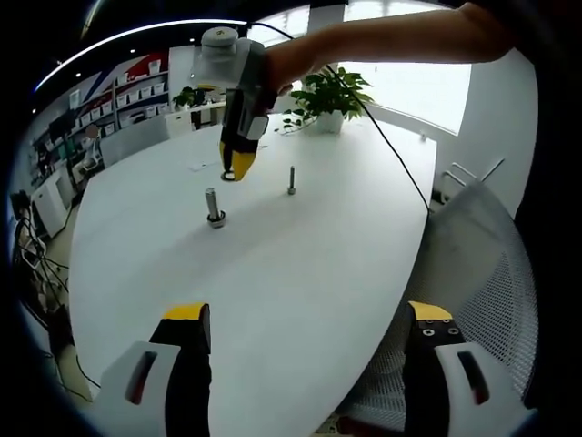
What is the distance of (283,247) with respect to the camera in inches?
11.25

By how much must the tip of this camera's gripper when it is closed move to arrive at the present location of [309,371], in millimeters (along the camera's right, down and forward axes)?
(4, 92, 37)

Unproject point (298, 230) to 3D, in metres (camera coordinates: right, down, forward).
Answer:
(-0.005, 0.013, 0.316)

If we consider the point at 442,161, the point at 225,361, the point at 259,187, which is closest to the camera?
the point at 225,361

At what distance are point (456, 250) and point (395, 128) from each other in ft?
5.070

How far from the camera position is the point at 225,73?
13.7 cm

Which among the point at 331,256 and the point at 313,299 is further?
the point at 331,256

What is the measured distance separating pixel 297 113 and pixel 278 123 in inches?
8.17

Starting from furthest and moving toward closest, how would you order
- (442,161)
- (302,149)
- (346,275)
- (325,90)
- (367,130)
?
(442,161), (367,130), (325,90), (302,149), (346,275)

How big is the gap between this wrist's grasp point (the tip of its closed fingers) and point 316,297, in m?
0.115

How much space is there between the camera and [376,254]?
0.285 meters

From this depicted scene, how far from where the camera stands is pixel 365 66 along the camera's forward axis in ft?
5.819

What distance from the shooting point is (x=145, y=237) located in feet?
0.880

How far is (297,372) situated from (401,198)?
43.7 centimetres

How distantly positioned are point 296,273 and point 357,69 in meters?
2.712

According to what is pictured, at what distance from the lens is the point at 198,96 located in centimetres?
242.3

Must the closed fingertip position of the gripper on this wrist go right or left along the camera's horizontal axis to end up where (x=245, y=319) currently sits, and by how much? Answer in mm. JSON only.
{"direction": "left", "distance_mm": 67}

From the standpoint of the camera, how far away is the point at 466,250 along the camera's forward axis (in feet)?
0.735

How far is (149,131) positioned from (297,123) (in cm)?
84.4

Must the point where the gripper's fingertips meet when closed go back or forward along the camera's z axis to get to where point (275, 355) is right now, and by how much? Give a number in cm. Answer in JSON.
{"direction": "forward", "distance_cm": 4.9}

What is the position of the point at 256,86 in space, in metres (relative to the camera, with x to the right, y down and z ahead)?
(-0.048, -0.145, 0.165)

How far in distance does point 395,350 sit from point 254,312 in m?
0.169

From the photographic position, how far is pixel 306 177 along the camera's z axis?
0.466 metres

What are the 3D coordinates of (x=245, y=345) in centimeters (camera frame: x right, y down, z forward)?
(-6.0, 13.1, 16.9)

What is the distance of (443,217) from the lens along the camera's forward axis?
329 millimetres

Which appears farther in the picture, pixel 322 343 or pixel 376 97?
pixel 376 97

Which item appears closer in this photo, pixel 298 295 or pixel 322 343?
pixel 322 343
